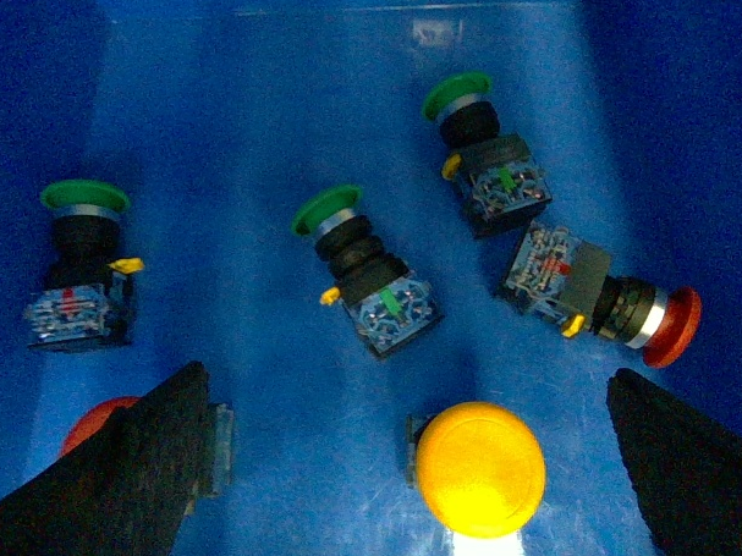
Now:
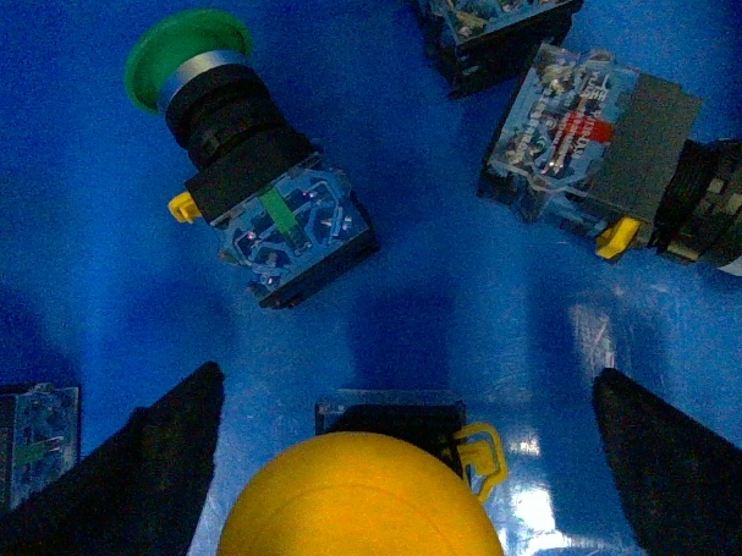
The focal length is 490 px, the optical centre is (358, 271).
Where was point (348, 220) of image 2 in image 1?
[430, 309]
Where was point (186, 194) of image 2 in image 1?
[335, 289]
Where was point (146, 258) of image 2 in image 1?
[281, 326]
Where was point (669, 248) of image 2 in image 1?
[600, 332]
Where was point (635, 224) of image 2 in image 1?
[582, 318]
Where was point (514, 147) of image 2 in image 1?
[519, 274]
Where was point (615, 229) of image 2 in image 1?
[572, 320]
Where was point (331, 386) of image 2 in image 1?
[407, 410]
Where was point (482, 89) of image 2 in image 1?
[493, 235]
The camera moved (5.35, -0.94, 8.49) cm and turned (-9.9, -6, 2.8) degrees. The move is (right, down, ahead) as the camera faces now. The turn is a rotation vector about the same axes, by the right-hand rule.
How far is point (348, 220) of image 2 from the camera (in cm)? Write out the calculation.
Same point in image 1: (430, 309)
Lens distortion: small
With the camera's turn undone = (430, 309) rotated by (9.9, 6, -2.8) degrees = (483, 219)
Parallax in x = 483 - 348 = 135 px
Pixels from centre = 483 - 358 = 125 px
Depth = (focal length * move right - pixels from centre * move ahead) / parallax = (490 * 5.35 - 125 * 8.49) / 135 = (2621.5 - 1061.25) / 135 = 1560.25 / 135 = 11.6 cm
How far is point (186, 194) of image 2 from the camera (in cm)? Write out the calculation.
Same point in image 1: (335, 289)
Lens distortion: small
With the camera's turn undone = (335, 289) rotated by (9.9, 6, -2.8) degrees = (385, 204)
Parallax in x = 385 - 186 = 199 px
Pixels from centre = 385 - 358 = 27 px
Depth = (focal length * move right - pixels from centre * move ahead) / parallax = (490 * 5.35 - 27 * 8.49) / 199 = (2621.5 - 229.23) / 199 = 2392.27 / 199 = 12.0 cm
